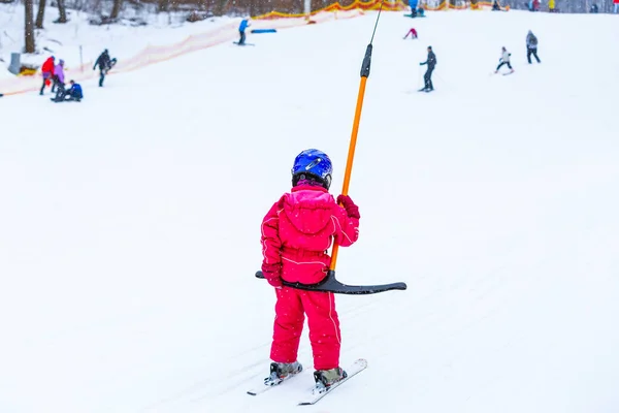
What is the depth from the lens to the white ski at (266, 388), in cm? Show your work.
Opposite edges: (247, 394), (298, 373)
Real size across the view ≈ 39.3 cm
Size in pixels = √((298 - 247)² + (394 - 373)²) = 55 px
Focal length ≈ 680 px
Distance = focal length · real size / size in pixels = 680 · 39.3 / 55 = 485.9 cm
